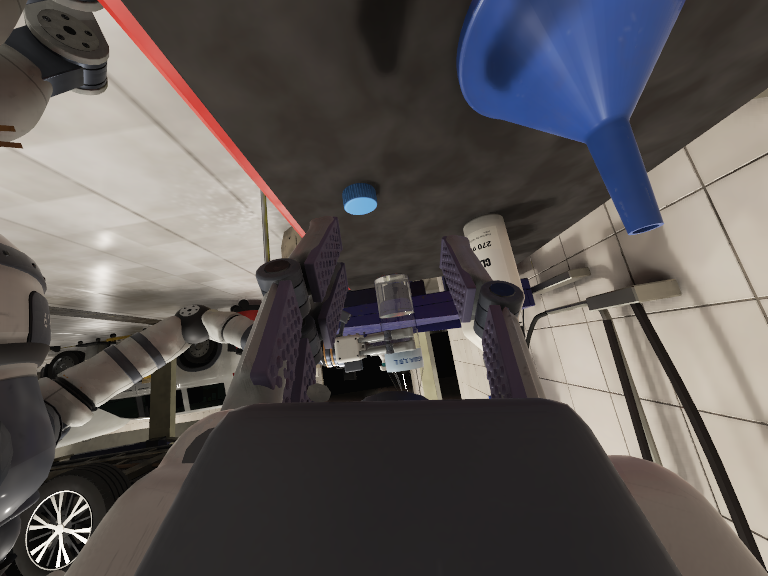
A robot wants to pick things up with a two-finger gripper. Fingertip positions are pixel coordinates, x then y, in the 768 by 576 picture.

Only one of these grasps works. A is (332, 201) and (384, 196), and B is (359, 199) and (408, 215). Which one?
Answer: A

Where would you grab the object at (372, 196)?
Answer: [[332, 198], [385, 191]]

